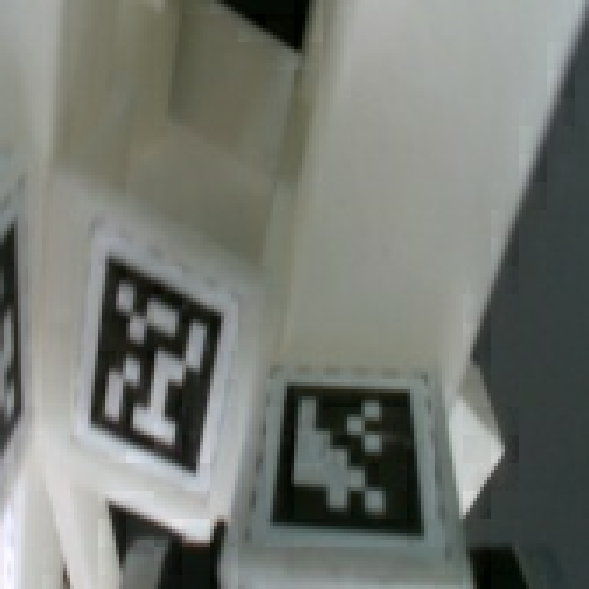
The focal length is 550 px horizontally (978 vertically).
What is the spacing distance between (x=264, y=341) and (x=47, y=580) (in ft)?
0.206

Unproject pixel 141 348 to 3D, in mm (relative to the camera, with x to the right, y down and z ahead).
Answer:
(-27, 5, 98)

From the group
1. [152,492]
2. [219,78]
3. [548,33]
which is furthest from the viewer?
[219,78]

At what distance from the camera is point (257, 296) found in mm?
95

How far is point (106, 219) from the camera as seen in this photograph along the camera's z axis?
0.093 meters

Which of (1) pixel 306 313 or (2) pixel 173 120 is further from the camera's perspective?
(2) pixel 173 120

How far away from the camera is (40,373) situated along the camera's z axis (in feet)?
0.331

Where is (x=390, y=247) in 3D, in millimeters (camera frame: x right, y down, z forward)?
(16, -4, 91)

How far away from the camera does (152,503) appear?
10.6 cm

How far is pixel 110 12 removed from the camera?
0.108 meters

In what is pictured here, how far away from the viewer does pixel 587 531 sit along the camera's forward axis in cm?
22.6

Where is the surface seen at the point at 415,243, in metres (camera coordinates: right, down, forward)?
(0.020, -0.005, 0.091)

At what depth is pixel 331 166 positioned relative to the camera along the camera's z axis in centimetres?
8.8

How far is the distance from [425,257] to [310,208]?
0.020 meters

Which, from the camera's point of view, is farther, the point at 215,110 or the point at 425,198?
the point at 215,110

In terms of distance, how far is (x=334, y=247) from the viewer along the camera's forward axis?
0.300 feet

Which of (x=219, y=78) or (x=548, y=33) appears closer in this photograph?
(x=548, y=33)

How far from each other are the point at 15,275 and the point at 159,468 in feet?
0.102

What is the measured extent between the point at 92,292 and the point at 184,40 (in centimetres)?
9.6

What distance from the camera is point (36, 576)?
11.7 cm

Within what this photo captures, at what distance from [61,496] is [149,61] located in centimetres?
8.0

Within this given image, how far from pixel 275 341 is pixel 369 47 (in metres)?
0.032

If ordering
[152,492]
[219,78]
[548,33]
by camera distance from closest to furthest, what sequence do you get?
[548,33]
[152,492]
[219,78]
